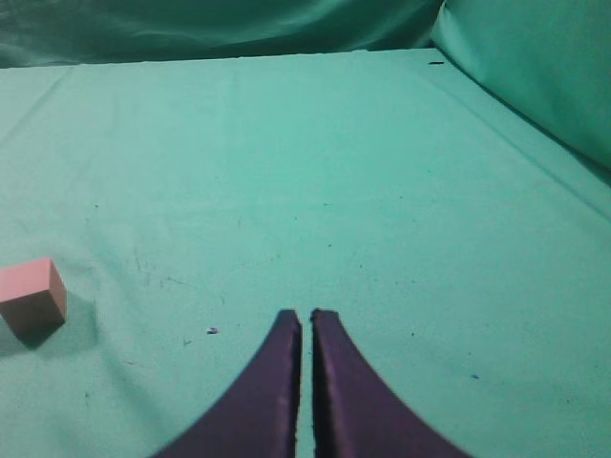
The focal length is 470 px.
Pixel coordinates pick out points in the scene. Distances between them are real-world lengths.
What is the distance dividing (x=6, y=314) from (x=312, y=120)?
0.364m

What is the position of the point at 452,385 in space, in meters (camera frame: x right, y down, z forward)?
(0.082, 0.099, 0.268)

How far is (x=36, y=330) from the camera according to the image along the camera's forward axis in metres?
0.302

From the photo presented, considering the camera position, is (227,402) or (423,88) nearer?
(227,402)

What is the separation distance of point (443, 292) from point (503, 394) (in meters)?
0.078

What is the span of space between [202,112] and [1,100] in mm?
279

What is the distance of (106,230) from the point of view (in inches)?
15.21

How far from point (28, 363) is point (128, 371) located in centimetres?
6.3

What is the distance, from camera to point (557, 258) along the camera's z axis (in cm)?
35.2

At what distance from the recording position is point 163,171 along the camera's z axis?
0.462 metres

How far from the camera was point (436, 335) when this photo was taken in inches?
11.64

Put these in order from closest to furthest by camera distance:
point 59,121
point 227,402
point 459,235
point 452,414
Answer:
point 227,402 → point 452,414 → point 459,235 → point 59,121

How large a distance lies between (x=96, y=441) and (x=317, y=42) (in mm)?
673

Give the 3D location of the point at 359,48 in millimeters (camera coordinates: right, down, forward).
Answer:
(86, -273, 785)

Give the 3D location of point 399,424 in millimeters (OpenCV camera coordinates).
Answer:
(14, 32, 71)

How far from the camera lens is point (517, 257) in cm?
35.4

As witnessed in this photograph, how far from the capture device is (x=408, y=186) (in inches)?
17.02

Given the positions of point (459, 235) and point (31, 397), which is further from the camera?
point (459, 235)

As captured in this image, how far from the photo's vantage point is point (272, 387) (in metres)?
0.081

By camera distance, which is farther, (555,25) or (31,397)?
(555,25)

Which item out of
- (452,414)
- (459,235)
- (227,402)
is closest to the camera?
(227,402)

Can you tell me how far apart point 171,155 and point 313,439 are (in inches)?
13.27

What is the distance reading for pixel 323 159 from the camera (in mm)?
474
